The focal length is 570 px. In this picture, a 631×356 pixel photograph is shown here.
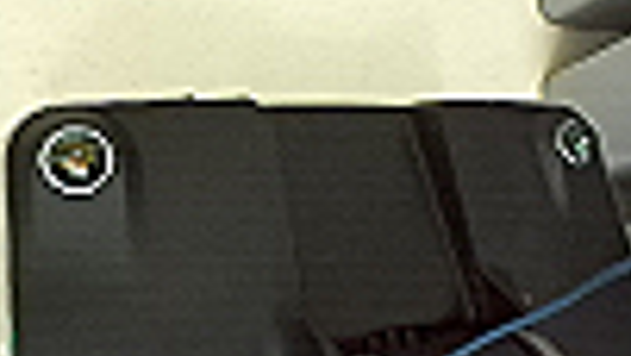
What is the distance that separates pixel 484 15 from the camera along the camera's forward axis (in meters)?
1.047

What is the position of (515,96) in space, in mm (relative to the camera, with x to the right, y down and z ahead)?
(367, -149, 1041)

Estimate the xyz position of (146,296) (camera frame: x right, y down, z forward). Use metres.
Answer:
(-0.132, 0.093, 0.444)

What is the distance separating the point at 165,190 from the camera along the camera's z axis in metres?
0.472

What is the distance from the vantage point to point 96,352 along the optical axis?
16.68 inches

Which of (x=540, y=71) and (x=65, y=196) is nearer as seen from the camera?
(x=65, y=196)

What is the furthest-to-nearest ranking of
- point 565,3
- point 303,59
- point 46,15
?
point 565,3
point 303,59
point 46,15

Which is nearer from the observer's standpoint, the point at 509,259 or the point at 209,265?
the point at 209,265

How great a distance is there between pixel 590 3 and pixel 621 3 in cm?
5.3

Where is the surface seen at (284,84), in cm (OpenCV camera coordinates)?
(-4.7, -14.1, 85.7)

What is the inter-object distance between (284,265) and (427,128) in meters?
0.242

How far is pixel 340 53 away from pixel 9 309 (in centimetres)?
63.4

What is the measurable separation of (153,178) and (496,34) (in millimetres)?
794

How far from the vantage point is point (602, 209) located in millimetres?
661

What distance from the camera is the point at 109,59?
0.754m

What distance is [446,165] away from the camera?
597 mm

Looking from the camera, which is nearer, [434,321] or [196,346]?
[196,346]

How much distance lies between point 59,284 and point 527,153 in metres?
0.492

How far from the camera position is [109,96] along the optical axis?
2.439 feet

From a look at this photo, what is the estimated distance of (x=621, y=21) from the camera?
1.082 m

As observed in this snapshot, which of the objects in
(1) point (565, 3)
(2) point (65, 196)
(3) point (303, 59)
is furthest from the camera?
(1) point (565, 3)

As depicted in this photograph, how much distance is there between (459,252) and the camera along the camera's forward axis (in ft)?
1.903

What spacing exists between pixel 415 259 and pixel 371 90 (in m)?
0.414
